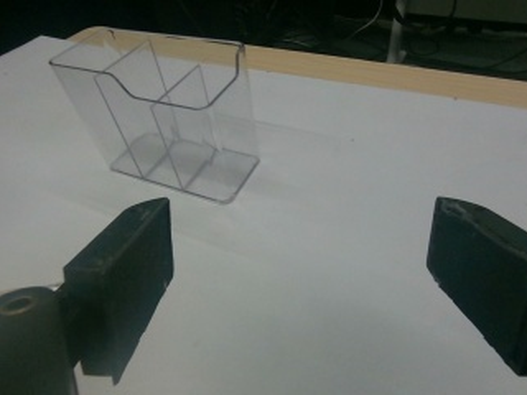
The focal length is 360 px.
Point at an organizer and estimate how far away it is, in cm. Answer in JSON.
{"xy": [155, 86], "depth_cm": 29.2}
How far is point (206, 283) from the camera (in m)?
0.230
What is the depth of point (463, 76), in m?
0.406
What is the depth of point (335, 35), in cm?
181.2
